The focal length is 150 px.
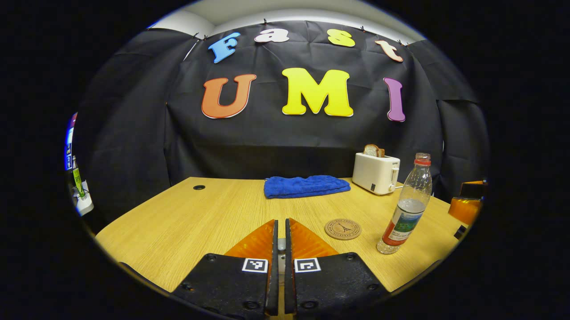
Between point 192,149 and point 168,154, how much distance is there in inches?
7.31

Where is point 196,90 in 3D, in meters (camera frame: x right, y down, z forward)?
(-0.530, -0.493, 0.638)

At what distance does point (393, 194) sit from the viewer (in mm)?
453

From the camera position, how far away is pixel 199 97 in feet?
2.116

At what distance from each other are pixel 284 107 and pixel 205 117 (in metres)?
0.425

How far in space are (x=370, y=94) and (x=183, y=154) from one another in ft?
3.648

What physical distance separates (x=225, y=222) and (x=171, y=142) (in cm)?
69.6

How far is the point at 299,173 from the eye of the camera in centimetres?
68.0

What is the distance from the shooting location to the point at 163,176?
61.2cm

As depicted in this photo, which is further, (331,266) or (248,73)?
(248,73)

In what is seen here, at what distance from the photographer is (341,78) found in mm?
576

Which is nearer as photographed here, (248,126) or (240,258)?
(240,258)

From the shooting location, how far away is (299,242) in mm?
100

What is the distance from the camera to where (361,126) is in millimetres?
607

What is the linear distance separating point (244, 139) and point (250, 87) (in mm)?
329

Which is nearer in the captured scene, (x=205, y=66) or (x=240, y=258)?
(x=240, y=258)

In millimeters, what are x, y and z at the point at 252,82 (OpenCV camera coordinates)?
(-170, -496, 644)

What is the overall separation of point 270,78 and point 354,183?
0.738 meters

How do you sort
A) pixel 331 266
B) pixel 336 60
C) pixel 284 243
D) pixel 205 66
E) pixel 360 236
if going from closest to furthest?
pixel 331 266, pixel 284 243, pixel 360 236, pixel 336 60, pixel 205 66

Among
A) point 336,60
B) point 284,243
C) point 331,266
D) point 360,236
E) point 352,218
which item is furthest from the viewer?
point 336,60

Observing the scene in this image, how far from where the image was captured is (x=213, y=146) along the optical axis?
664 mm

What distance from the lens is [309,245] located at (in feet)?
0.306

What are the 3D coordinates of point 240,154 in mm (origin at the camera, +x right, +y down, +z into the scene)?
(-211, -47, 666)
